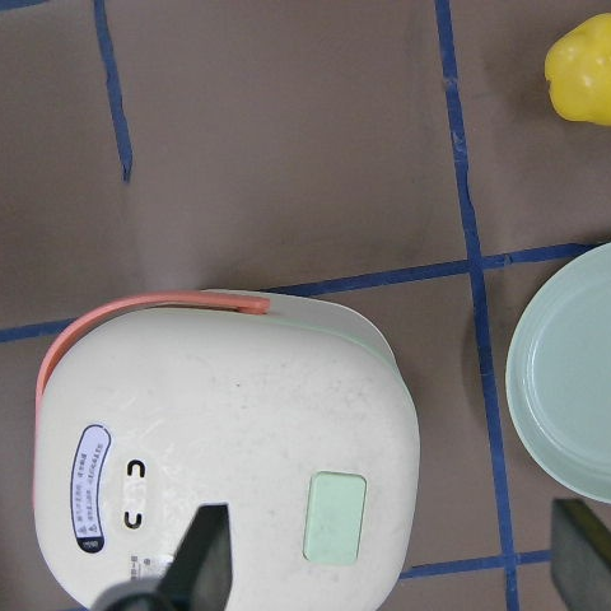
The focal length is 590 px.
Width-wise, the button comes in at 0.03m.
